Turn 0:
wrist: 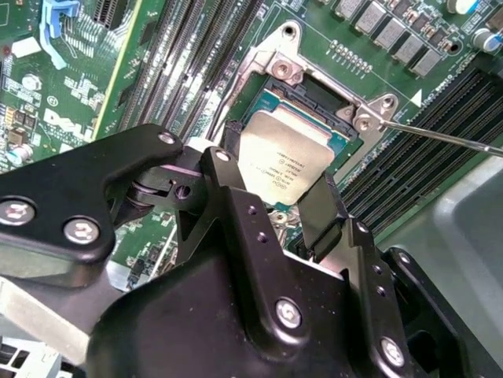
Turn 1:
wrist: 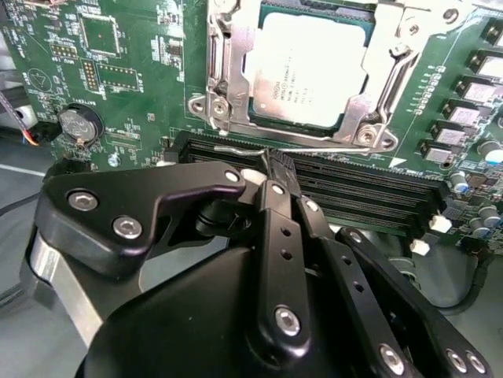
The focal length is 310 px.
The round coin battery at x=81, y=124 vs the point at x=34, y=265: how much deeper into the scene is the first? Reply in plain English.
Around 9.2 centimeters deeper.
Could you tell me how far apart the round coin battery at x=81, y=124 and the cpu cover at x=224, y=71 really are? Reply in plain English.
Straight line: 8.8 centimeters.
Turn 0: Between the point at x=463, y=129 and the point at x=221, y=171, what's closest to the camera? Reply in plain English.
Should be the point at x=221, y=171.
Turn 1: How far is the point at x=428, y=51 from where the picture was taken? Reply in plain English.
About 12.0 centimeters.
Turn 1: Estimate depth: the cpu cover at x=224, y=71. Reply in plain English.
Approximately 13.4 centimeters.
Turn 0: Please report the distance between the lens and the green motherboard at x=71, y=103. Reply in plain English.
Somewhere near 15.5 centimeters.
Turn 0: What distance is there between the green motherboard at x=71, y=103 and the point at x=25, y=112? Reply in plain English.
My estimate is 2.7 centimeters.
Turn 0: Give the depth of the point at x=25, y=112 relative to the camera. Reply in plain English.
It's about 15.9 centimeters away.
